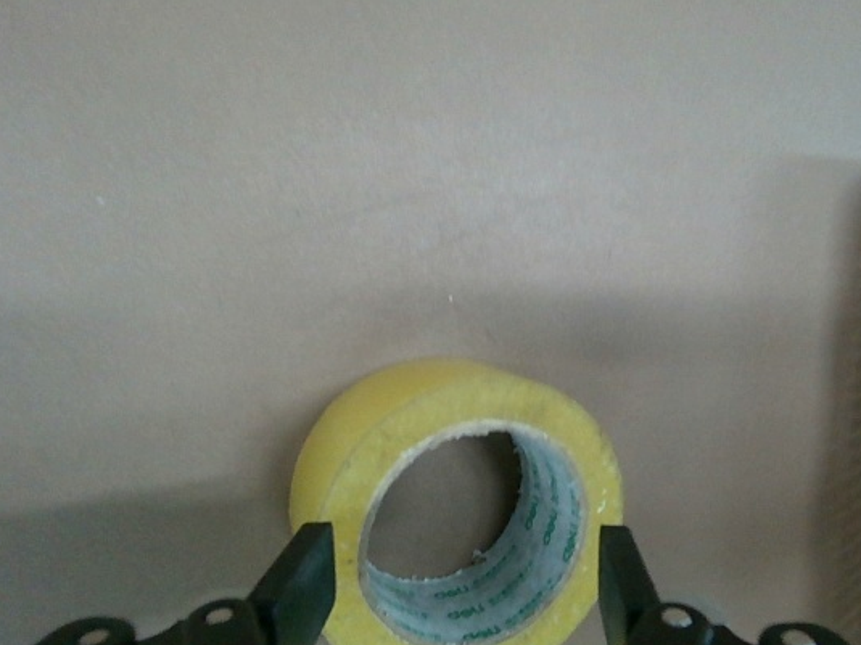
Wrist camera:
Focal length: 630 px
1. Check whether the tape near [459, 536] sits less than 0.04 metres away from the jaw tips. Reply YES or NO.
NO.
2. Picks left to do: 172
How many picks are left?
There are 172 picks left to do.
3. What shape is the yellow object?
A ring
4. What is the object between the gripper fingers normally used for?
Sealing boxes and packages
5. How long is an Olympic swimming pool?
An Olympic swimming pool is 50 metres long.
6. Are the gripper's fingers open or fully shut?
The gripper's fingers are apart, not fully shut.
